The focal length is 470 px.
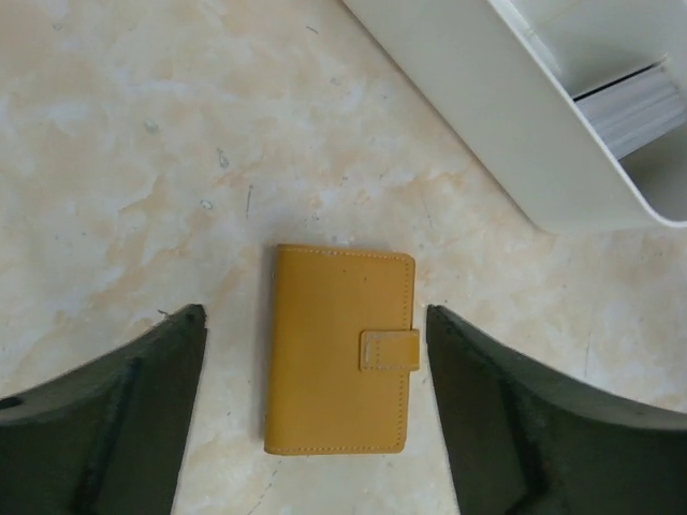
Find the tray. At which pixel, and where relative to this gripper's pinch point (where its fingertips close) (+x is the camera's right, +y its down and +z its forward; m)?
(476, 96), offset (0.079, -0.104, 0.099)

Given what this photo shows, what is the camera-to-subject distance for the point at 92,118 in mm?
215

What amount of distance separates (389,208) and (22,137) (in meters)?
0.188

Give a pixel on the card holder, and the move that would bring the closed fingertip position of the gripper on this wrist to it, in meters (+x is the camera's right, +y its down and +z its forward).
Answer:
(341, 349), offset (0.008, 0.027, 0.084)

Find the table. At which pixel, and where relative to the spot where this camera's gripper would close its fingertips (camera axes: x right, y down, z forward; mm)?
(12,161), offset (-142, -63, 52)

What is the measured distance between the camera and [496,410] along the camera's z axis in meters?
0.094

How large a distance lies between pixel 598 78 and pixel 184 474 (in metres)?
0.337

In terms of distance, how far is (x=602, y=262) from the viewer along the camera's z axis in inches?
12.81

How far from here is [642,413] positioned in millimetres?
70

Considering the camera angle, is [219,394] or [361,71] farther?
[361,71]

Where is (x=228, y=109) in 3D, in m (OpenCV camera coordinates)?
(-0.060, -0.077, 0.238)

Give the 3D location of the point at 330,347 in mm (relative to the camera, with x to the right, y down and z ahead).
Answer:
(-7, 45, 231)

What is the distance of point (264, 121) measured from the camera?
0.245 meters

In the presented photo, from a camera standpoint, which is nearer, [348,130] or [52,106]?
[52,106]

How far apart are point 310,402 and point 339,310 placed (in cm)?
4.8

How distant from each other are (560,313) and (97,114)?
296mm

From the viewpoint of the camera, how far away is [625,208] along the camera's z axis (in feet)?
0.783

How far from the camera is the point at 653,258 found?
342 mm

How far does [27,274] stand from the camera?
0.202 m

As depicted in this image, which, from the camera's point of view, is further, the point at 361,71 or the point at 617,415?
the point at 361,71
